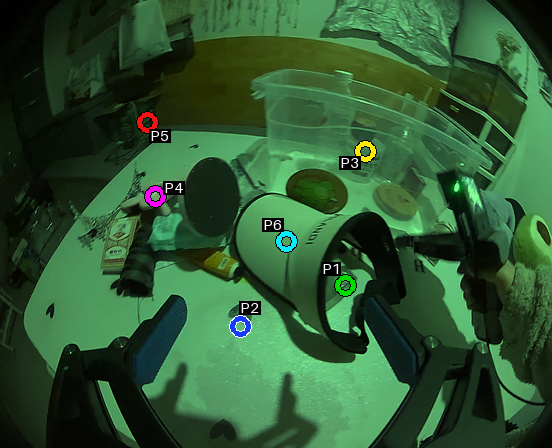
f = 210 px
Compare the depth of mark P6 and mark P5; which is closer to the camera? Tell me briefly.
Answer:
Mark P6, by the look of it.
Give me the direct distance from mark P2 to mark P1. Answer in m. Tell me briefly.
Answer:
It's about 0.129 m.
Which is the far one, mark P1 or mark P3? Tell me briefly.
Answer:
Mark P3 is the more distant one.
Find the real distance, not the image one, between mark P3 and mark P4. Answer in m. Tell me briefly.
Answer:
I get 0.303 m.
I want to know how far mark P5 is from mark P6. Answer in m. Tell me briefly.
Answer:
Approximately 1.379 m.
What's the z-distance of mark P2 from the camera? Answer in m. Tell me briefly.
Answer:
Mark P2 sits about 0.234 m away.
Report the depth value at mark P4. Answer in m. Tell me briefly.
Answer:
Roughly 0.271 m.
